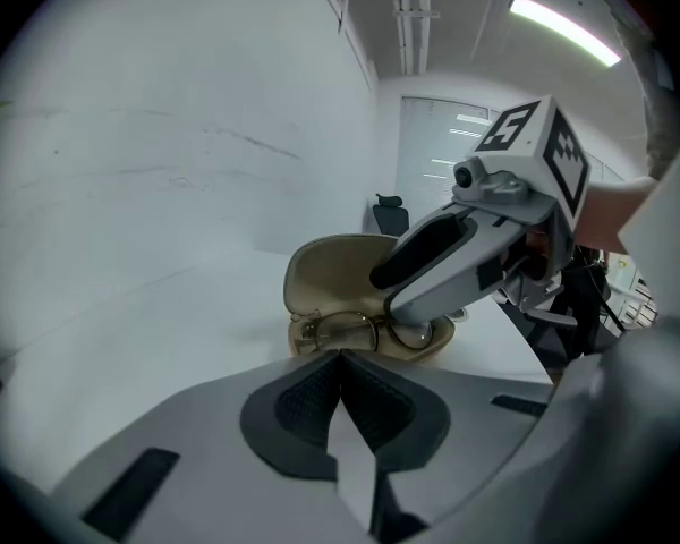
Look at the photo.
(1) For my depth test, please say which of the point at (x=449, y=269) and the point at (x=260, y=351) is the farther object.
Solution: point at (x=260, y=351)
(2) What's the straight distance from the point at (x=342, y=196) over to the point at (x=260, y=351) (inches)? Digits only.
Solution: 43.5
(3) Camera-to-point at (x=249, y=260) range (inches)? Digits only.
Solution: 15.2
(4) From this vantage point, how far off is the point at (x=342, y=196) (inches)? Digits only.
Solution: 42.8
(5) How far away from the viewer does the point at (x=449, y=155) sit (inches)? Digits only.
Solution: 59.7
(6) From the point at (x=449, y=269), how far is the point at (x=249, y=260) (inches)? Digits only.
Solution: 16.2
